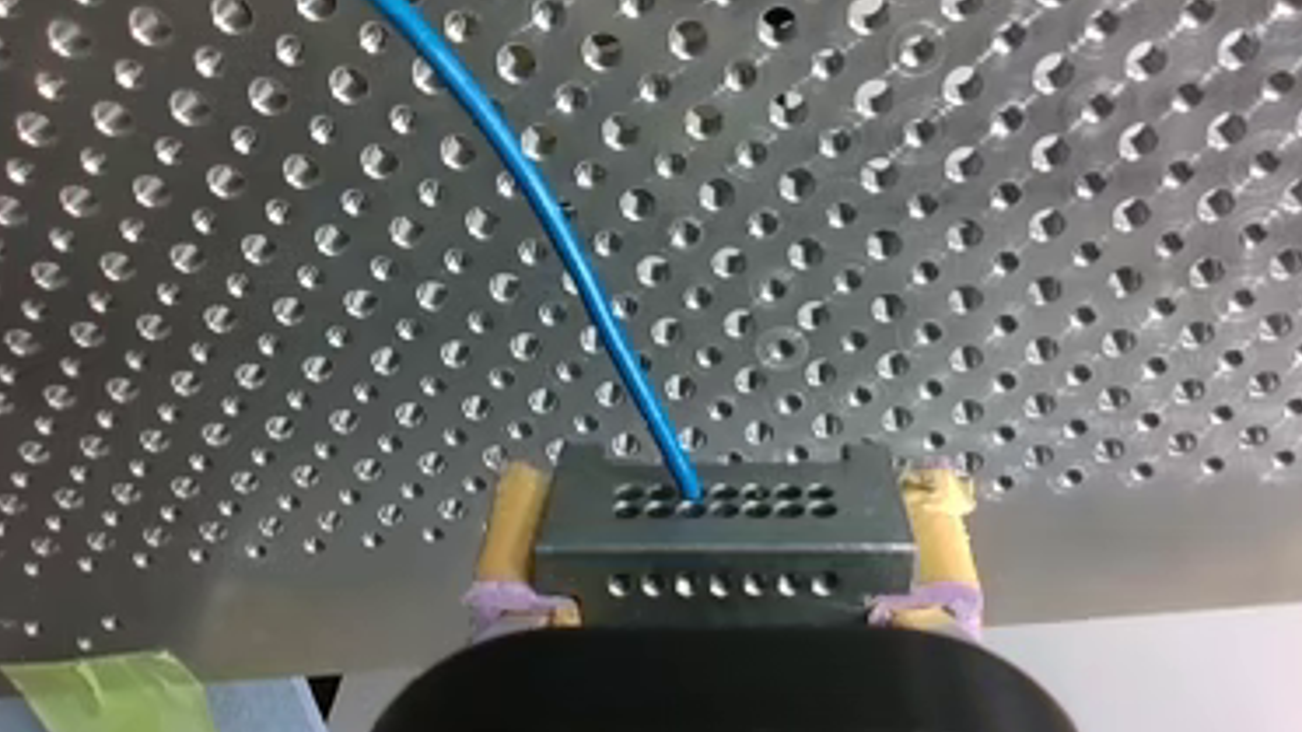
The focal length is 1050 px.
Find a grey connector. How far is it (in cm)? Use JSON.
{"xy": [722, 551], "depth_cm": 10.7}
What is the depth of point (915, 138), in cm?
24.9
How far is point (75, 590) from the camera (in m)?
0.362
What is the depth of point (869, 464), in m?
0.120
